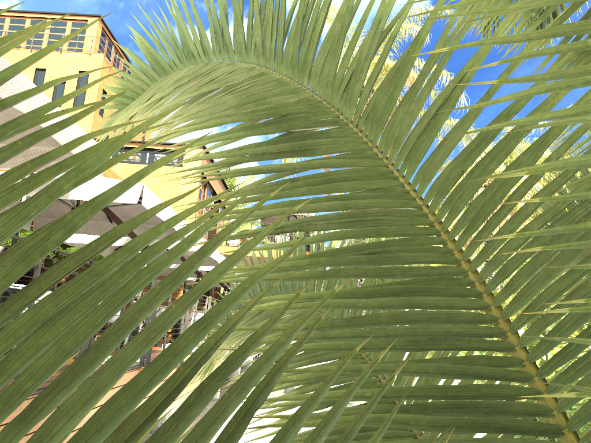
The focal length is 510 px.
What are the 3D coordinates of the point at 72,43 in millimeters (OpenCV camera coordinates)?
(-13654, -10300, 31323)

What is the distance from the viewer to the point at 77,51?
31.2m

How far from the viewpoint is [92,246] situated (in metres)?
0.46

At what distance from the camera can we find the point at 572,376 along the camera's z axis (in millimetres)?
555

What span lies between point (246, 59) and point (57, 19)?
0.70 metres

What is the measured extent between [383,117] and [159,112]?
2.28 ft

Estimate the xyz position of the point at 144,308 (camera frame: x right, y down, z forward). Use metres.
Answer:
(-0.12, 0.08, 0.41)

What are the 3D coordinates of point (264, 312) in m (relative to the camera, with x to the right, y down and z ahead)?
(-0.10, 0.33, 1.68)

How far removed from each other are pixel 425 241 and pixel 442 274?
0.06 m

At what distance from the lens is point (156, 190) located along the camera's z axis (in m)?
19.4

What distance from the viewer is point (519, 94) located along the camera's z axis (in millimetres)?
485

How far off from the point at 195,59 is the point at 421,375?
4.12 feet

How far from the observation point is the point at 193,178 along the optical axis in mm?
19529

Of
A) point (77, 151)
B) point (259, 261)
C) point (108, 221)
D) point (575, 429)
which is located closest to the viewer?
point (575, 429)

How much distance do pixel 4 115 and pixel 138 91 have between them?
261 cm

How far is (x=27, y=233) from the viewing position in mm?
12917

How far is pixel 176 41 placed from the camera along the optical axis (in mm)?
1642

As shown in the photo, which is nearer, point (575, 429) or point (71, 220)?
point (71, 220)

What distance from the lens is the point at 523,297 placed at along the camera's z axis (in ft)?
2.03

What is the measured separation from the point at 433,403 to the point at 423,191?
33 cm

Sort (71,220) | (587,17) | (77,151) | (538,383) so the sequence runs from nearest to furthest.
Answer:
(71,220), (538,383), (587,17), (77,151)

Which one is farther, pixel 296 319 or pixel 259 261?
pixel 259 261

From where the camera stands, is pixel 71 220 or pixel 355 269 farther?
pixel 355 269
